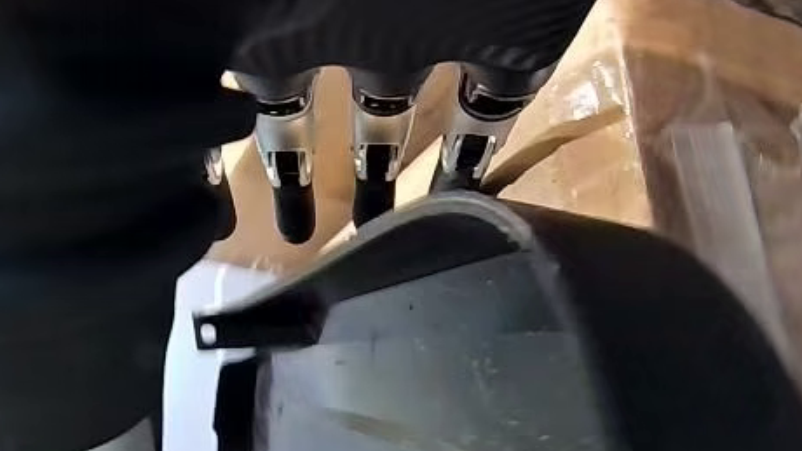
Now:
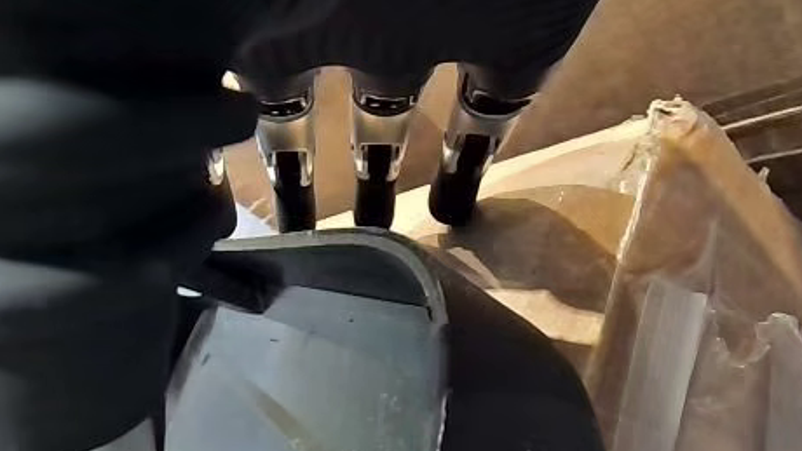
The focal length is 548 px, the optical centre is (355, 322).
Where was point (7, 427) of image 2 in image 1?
on the gripper
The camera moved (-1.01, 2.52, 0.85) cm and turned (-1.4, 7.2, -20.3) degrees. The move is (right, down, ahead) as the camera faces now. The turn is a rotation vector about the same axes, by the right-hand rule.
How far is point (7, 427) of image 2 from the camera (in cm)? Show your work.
In image 1: it moves with the camera, so can't triangulate
Depth ≈ 5.9 cm
